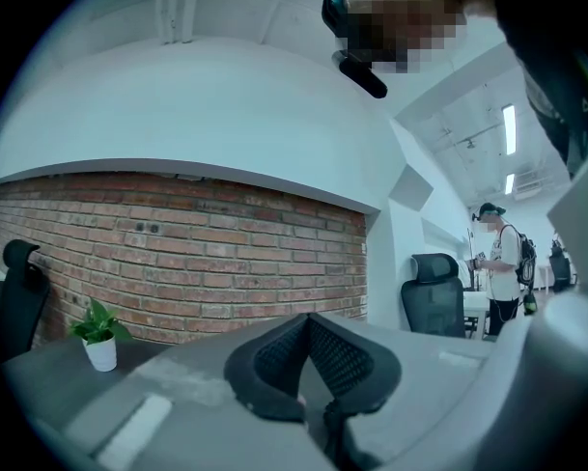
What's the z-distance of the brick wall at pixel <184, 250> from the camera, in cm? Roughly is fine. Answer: Somewhere near 48 centimetres.
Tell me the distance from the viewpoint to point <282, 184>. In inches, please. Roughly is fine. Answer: It's roughly 23 inches from the lens.
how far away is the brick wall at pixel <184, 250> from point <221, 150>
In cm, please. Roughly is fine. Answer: Roughly 40 centimetres.
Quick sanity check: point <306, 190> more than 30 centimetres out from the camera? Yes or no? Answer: Yes
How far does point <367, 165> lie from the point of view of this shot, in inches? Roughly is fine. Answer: Its depth is about 31 inches.
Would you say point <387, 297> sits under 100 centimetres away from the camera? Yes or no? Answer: Yes
